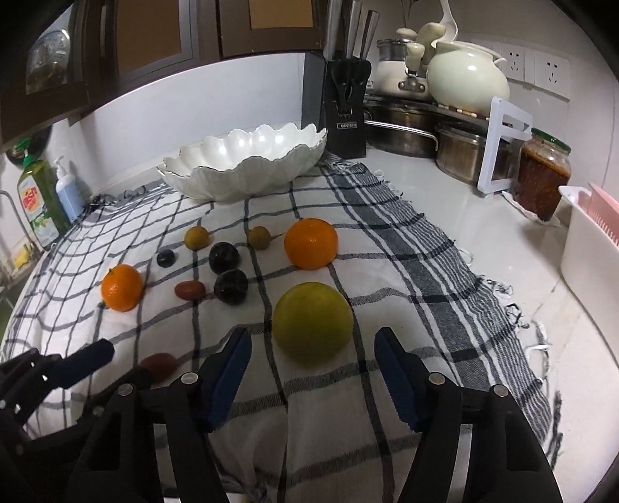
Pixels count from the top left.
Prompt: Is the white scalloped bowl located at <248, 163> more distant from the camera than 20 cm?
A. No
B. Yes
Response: B. Yes

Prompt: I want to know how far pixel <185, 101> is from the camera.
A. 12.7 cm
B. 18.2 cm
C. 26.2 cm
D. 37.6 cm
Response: D. 37.6 cm

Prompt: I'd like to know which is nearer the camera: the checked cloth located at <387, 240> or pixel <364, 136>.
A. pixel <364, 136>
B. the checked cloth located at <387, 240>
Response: B. the checked cloth located at <387, 240>

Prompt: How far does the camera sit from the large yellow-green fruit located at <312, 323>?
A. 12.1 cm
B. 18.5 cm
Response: A. 12.1 cm

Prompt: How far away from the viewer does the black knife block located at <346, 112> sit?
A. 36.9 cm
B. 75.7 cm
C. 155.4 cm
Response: A. 36.9 cm

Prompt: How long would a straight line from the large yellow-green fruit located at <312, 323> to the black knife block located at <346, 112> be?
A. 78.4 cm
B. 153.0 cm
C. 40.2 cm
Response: C. 40.2 cm

